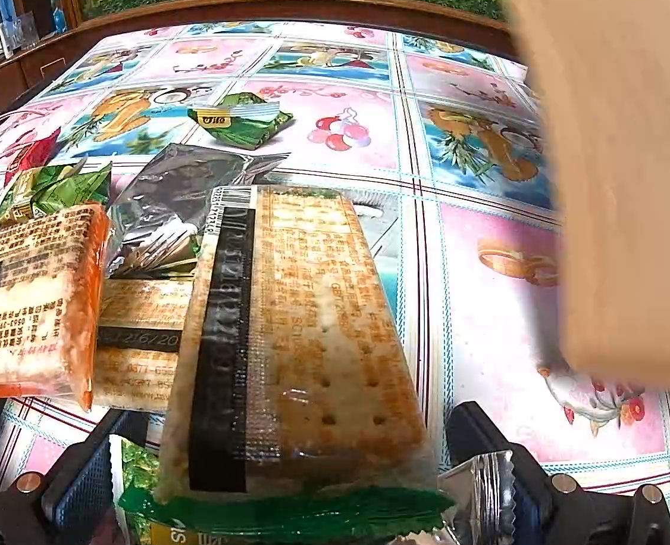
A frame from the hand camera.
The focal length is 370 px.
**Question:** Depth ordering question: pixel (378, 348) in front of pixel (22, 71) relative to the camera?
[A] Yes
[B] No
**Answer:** [A] Yes

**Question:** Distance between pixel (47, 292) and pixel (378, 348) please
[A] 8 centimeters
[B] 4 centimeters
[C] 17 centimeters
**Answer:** [A] 8 centimeters

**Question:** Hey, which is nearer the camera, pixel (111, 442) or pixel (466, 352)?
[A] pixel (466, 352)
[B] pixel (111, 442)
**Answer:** [B] pixel (111, 442)

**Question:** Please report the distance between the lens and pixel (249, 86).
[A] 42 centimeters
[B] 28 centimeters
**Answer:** [B] 28 centimeters

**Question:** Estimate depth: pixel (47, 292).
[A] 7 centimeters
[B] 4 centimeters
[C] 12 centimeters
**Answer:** [A] 7 centimeters

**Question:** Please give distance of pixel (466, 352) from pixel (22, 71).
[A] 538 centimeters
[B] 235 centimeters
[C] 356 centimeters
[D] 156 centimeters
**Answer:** [D] 156 centimeters

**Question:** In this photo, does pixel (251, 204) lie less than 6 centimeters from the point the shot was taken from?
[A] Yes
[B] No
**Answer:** [B] No

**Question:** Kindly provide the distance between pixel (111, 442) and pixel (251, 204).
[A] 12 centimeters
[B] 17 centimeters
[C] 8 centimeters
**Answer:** [C] 8 centimeters

